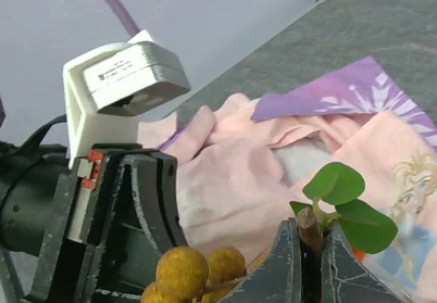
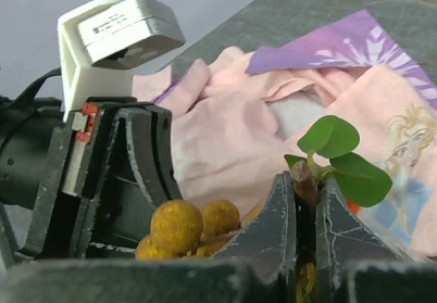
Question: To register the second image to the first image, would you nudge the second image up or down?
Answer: down

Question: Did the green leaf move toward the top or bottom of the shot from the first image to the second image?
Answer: top

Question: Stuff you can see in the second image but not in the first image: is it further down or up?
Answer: down

